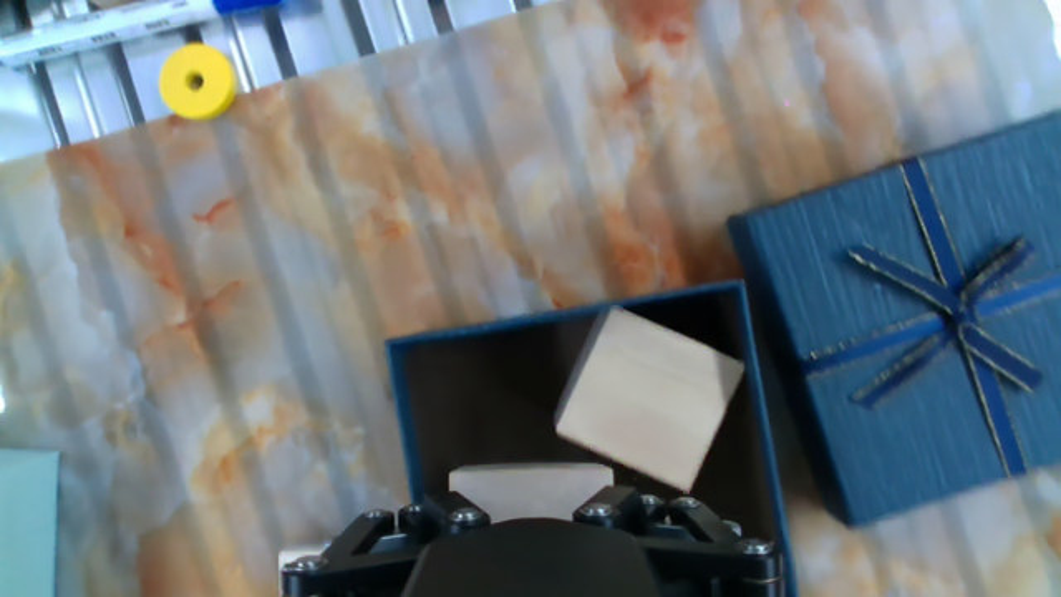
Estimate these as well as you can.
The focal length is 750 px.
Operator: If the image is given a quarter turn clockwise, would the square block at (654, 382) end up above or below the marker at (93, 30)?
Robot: below
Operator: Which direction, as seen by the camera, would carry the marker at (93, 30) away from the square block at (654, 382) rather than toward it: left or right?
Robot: left
